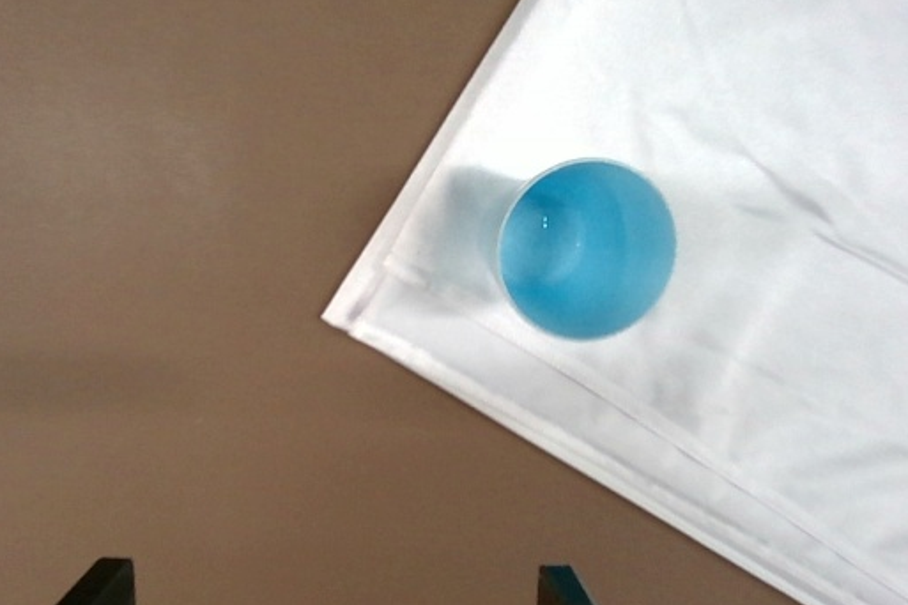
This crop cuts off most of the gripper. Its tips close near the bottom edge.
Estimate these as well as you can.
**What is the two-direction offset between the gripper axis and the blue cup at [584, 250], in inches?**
It's 4.6 inches to the right and 3.5 inches up in the gripper's frame.

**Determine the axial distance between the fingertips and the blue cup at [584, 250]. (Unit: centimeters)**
Approx. 20.4 centimeters.

